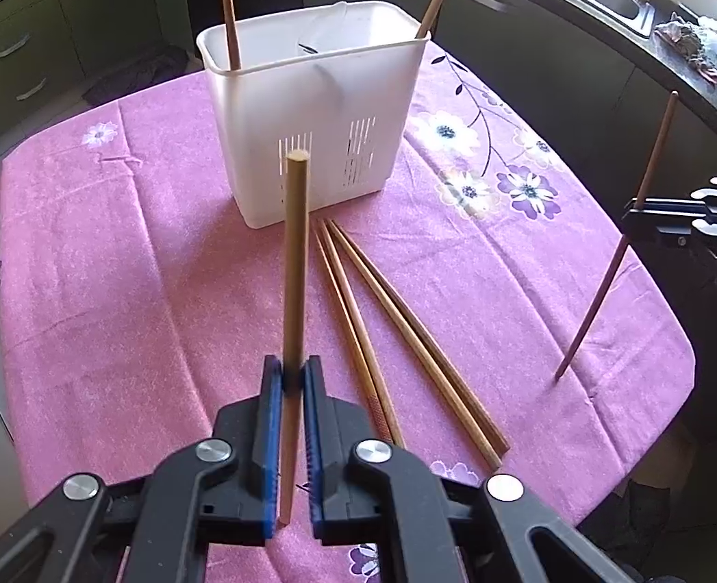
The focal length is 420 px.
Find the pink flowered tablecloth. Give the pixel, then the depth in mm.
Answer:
[129, 282], 302 mm

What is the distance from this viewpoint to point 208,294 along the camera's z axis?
308mm

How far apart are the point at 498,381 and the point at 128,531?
0.948 ft

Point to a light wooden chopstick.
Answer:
(295, 257)

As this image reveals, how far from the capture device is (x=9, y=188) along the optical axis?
0.327 metres

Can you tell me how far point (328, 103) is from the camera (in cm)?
25.0

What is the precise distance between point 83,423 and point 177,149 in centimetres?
27.5

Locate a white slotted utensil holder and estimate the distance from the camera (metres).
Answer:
(313, 113), 0.253 metres

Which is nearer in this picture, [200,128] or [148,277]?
[148,277]

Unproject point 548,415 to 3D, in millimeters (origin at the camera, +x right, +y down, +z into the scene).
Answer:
(152, 97, 299)

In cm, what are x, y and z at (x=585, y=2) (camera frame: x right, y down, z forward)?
(44.9, -51.1, 55.9)

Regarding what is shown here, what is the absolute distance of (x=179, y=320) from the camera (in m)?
0.294

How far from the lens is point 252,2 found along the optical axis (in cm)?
106.0

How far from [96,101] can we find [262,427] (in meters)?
1.888

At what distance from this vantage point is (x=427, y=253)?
1.154 feet

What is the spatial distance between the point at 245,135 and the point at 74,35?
5.419 ft

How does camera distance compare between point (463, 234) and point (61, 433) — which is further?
point (463, 234)

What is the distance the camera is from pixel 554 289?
35.4 centimetres

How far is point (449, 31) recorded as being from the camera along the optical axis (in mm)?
763

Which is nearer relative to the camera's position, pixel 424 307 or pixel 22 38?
pixel 424 307
